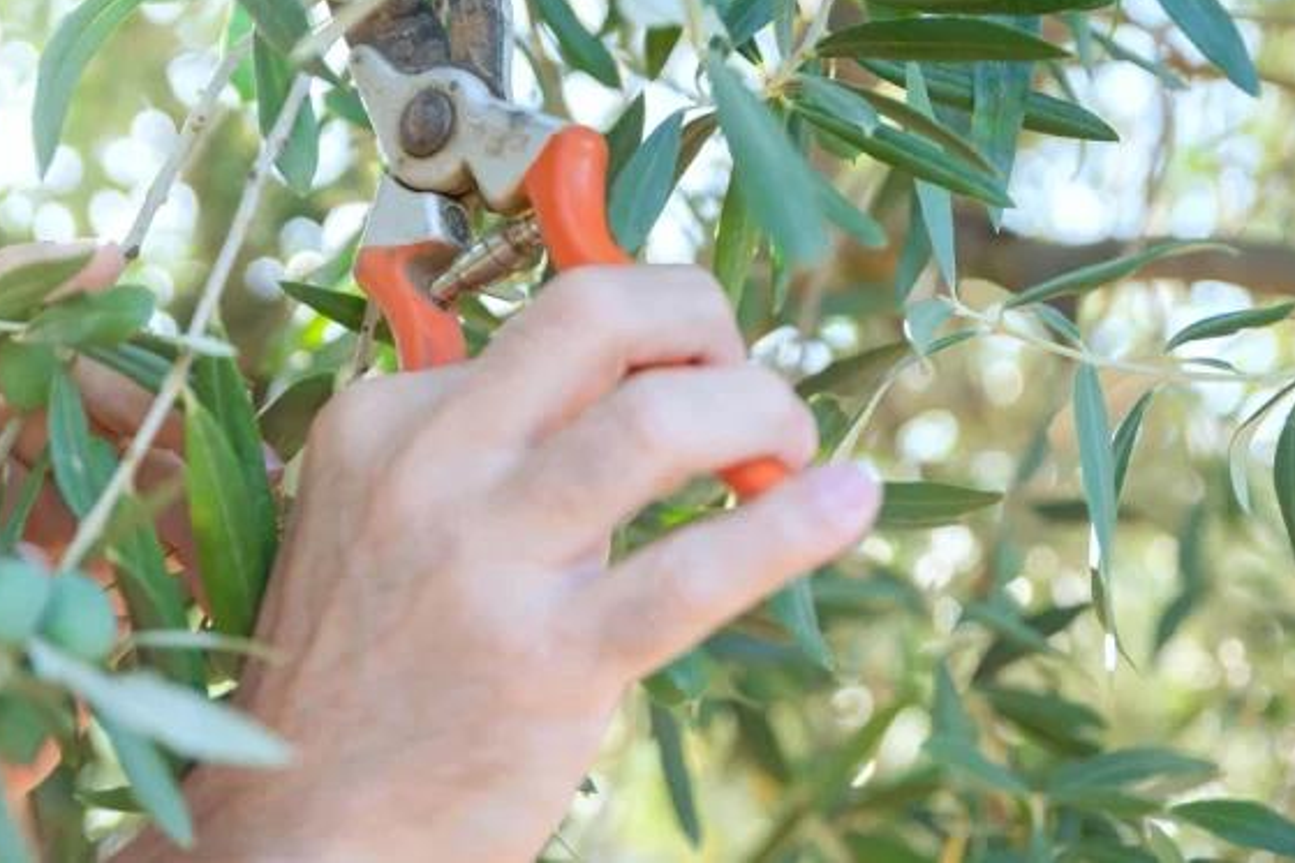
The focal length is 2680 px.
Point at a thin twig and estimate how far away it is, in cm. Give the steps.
Location: (195, 327)
Edges: (75, 568), (311, 77)
Size in pixels = sqrt((311 - 75)^2 + (568 - 77)^2) = 545 px
Real size ≈ 14.2 cm
Depth = focal length * real size / size in pixels = 2680 * 14.2 / 545 = 69.8 cm
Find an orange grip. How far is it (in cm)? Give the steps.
Location: (590, 241)
Edges: (544, 149), (752, 496)
Size in pixels = sqrt((752 - 544)^2 + (496 - 149)^2) = 405 px
Real size ≈ 11.1 cm
Depth = focal length * real size / size in pixels = 2680 * 11.1 / 405 = 73.5 cm
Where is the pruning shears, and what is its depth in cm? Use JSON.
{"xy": [470, 160], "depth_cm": 76.6}
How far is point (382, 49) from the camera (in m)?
0.814
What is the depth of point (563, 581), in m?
0.648
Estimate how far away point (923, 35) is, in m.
0.744
